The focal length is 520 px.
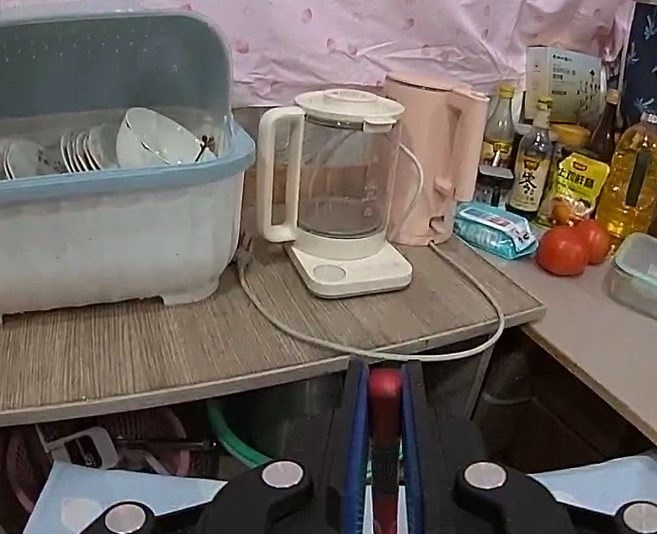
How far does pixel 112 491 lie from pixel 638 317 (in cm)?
74.2

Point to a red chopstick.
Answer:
(385,501)

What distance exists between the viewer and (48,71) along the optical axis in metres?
0.566

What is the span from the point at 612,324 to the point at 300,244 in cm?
46.4

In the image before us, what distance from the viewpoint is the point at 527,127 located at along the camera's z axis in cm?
97.0

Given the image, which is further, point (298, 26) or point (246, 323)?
point (298, 26)

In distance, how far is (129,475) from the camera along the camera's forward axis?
0.445 meters

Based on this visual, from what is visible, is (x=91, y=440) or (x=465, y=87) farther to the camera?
(x=91, y=440)

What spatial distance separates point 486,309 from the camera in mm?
641

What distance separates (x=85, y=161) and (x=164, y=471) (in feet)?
1.516

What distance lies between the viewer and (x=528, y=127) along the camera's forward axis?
970mm

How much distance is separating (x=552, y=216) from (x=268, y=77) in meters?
0.597

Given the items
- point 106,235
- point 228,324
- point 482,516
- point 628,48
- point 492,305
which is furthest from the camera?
point 628,48

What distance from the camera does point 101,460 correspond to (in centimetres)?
72.9

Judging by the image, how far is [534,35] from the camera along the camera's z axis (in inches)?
37.93

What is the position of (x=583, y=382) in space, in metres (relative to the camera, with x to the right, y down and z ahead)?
(0.338, 0.159, 0.618)

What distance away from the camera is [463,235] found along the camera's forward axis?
0.853 m

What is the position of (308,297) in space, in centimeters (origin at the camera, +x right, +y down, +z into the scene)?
(-2.4, 3.8, 62.7)
